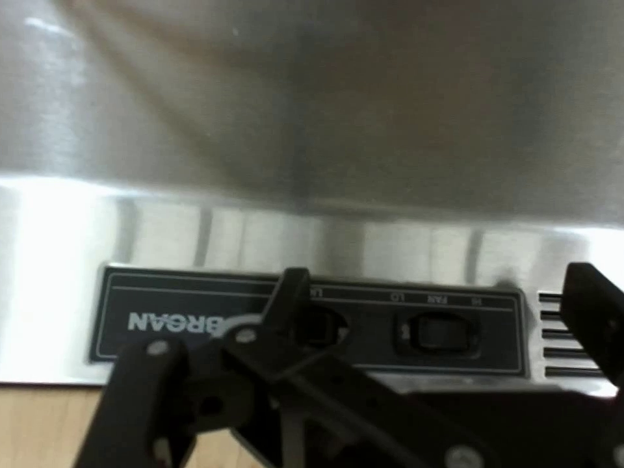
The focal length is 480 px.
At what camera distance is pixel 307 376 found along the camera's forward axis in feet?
0.30

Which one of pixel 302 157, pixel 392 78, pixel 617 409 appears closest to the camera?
pixel 617 409

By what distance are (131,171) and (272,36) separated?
7.2 centimetres

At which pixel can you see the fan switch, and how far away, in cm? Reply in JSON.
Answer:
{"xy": [441, 333], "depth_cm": 16.0}

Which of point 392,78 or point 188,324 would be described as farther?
point 188,324

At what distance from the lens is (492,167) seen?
0.497 feet

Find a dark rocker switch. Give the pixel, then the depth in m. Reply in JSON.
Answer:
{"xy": [323, 327], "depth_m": 0.160}

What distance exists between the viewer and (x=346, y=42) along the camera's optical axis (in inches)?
4.58

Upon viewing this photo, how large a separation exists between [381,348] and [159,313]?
7.4cm

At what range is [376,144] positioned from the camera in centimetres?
14.6

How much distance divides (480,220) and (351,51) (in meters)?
0.09

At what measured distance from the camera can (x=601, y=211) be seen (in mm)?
169

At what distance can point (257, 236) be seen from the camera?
16.7 centimetres

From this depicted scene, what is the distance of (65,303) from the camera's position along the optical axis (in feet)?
0.52

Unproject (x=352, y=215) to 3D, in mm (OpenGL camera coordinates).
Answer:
(15, 7, -171)

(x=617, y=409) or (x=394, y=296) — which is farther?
(x=394, y=296)

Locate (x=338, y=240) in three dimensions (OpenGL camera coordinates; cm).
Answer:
(1.0, -0.2, -16.9)

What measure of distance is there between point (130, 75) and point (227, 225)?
5.7 cm

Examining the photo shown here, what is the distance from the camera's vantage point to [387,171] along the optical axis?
15.6cm
